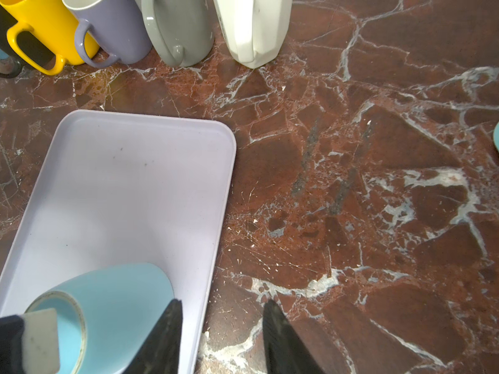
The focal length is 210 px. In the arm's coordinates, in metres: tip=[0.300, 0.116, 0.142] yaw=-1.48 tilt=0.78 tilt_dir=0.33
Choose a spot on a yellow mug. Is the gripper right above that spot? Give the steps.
Yellow mug: pixel (43, 17)
Spot straight below the gripper: (247, 277)
Offset right in the image ~ -0.239 m
Offset up in the image ~ 0.299 m
Image right, in the arm's axes = (cos(yaw), sin(yaw)) = (cos(-1.48), sin(-1.48)) = (0.091, -0.996)
Image up, in the arm's axes = (-sin(yaw), cos(yaw)) = (0.996, 0.091)
Move = offset right * image right + offset up * image up = -0.239 * (0.091, -0.996) + 0.299 * (0.996, 0.091) = (0.276, 0.265) m
Goal = tip + move = (0.300, 0.116) + (0.276, 0.265) = (0.576, 0.381) m
Distance to move = sqrt(0.276**2 + 0.265**2) = 0.383 m
Lined up (within 0.02 m)? 0.383 >= 0.02, so no
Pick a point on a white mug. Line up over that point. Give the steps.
White mug: pixel (249, 14)
Spot straight below the gripper: (247, 277)
Offset right in the image ~ 0.021 m
Offset up in the image ~ 0.201 m
Image right, in the arm's axes = (cos(yaw), sin(yaw)) = (cos(-1.48), sin(-1.48)) = (0.091, -0.996)
Image up, in the arm's axes = (-sin(yaw), cos(yaw)) = (0.996, 0.091)
Move = offset right * image right + offset up * image up = 0.021 * (0.091, -0.996) + 0.201 * (0.996, 0.091) = (0.202, -0.003) m
Goal = tip + move = (0.300, 0.116) + (0.202, -0.003) = (0.502, 0.113) m
Distance to move = sqrt(0.202**2 + (-0.003)**2) = 0.202 m
Lined up before the move (within 0.02 m)? 0.202 >= 0.02, so no
